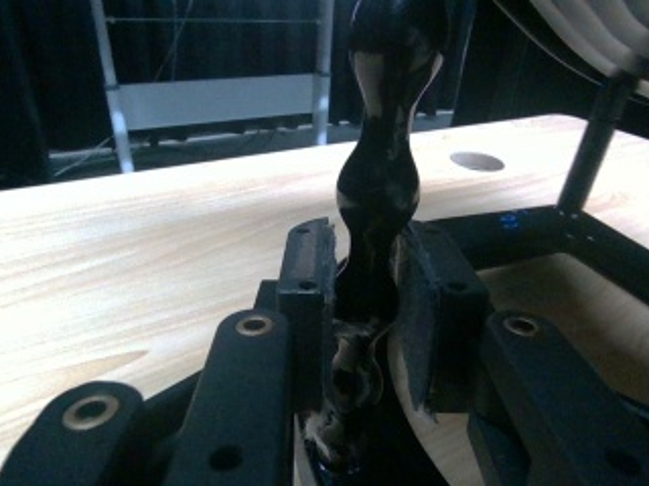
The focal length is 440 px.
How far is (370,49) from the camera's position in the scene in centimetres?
7.5

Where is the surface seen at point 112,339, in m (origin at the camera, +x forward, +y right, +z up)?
(0.192, -0.093, -0.042)

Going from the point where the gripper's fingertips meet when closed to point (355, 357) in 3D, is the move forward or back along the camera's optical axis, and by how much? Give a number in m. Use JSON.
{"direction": "back", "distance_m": 0.019}

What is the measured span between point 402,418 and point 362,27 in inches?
5.37

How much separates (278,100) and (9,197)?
4.947 ft

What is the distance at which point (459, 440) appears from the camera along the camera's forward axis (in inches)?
6.33

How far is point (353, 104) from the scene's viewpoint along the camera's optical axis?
1.904 m

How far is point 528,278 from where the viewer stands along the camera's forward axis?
9.90 inches

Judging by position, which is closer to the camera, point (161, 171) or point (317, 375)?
point (317, 375)

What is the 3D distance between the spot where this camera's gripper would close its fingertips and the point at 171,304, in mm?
133

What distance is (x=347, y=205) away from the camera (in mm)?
88

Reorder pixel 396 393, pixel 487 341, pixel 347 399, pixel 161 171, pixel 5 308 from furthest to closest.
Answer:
1. pixel 161 171
2. pixel 5 308
3. pixel 396 393
4. pixel 347 399
5. pixel 487 341

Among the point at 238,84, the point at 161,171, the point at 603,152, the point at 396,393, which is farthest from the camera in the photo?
the point at 238,84

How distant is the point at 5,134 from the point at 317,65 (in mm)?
1071

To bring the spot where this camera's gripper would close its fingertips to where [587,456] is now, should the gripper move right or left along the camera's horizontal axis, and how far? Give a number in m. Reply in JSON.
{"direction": "right", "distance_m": 0.020}

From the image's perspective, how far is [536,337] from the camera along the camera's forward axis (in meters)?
0.069

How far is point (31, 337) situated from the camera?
0.623ft

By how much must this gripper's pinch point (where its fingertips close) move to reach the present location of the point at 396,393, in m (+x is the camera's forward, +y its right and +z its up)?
(0.059, 0.019, -0.052)

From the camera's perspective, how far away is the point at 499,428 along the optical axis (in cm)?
7.0

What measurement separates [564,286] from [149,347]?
22.0 centimetres

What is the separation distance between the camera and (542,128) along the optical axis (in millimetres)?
518

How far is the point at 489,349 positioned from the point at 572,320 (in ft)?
0.599

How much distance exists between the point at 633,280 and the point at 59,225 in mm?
337

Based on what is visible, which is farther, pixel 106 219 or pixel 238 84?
pixel 238 84

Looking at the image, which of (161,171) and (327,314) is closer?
(327,314)

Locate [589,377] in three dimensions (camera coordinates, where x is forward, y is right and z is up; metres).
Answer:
(0.060, 0.036, -0.019)

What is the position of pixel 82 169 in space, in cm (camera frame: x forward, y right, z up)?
(164.3, -91.1, 27.8)
